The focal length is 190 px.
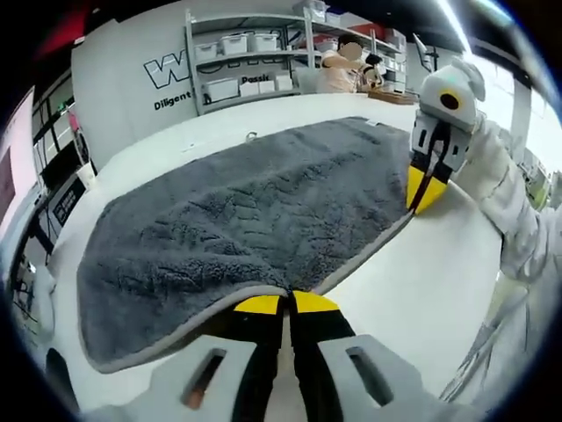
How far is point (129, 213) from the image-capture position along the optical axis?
0.212 m

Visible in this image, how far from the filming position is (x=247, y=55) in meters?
1.537

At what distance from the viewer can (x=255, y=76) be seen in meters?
2.267

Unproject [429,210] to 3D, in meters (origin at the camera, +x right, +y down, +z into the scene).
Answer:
(0.176, 0.001, 0.174)

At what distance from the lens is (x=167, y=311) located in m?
0.109

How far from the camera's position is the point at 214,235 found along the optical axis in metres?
0.168

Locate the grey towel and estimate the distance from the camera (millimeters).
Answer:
[255, 211], 191 millimeters

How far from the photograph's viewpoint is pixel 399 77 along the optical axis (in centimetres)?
307.8

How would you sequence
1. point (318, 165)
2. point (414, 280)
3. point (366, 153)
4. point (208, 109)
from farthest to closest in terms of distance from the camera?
point (208, 109)
point (366, 153)
point (318, 165)
point (414, 280)

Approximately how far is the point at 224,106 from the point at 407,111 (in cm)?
213.2

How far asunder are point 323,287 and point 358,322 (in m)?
0.039

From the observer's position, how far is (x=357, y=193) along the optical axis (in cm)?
19.8

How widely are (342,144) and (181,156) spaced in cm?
35.2

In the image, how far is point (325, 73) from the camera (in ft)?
3.759

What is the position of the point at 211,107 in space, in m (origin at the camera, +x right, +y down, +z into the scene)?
(-0.873, -1.223, 1.856)

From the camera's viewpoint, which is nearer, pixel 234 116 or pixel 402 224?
pixel 402 224

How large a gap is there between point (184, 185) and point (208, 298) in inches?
7.38

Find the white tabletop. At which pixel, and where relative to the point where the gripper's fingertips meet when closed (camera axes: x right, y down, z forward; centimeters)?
(421,281), offset (11.7, 0.9, -1.0)

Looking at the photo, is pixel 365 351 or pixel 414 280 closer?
pixel 365 351
